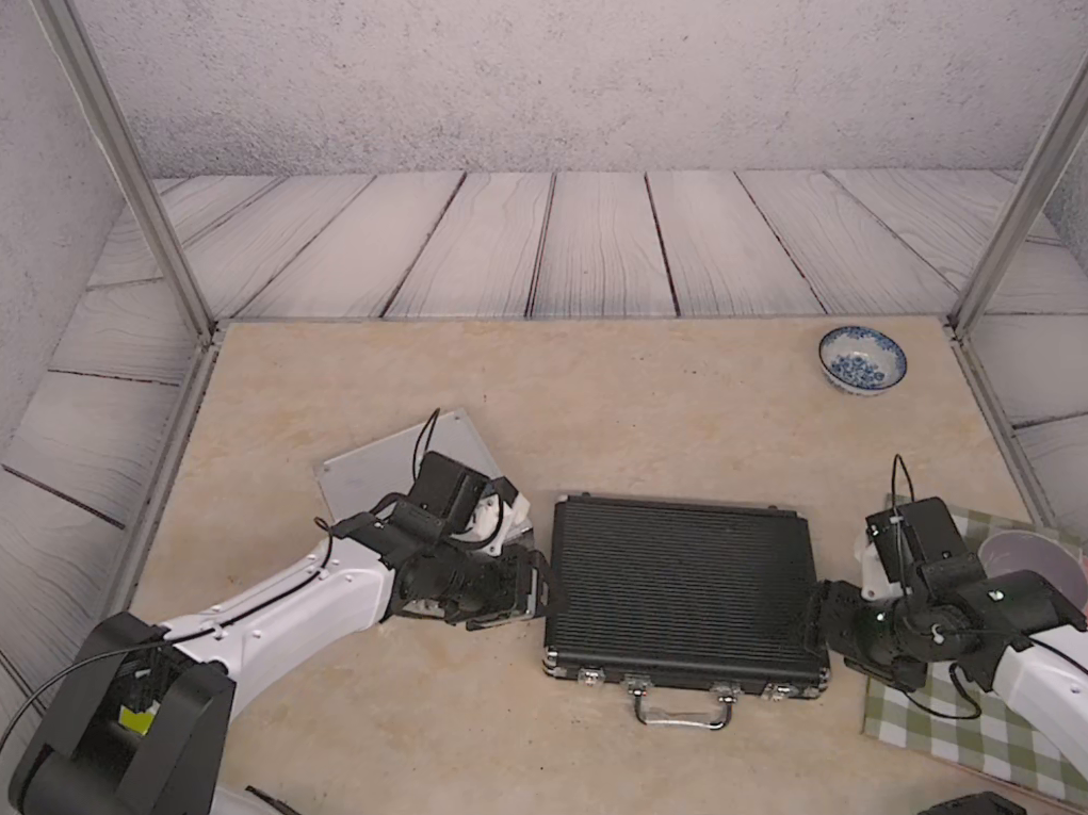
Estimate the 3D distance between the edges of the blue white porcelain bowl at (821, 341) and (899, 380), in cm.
12.0
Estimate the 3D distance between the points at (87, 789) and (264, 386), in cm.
77.5
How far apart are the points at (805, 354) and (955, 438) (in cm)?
22.9
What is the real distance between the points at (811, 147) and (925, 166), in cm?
16.1
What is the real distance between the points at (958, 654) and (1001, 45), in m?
0.737
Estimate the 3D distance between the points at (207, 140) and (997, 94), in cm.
99.2
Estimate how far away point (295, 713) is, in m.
0.864
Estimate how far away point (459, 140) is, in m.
1.045
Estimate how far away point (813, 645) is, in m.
0.729
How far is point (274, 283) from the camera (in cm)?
122.6
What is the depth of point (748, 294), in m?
1.238
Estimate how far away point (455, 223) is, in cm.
113.7
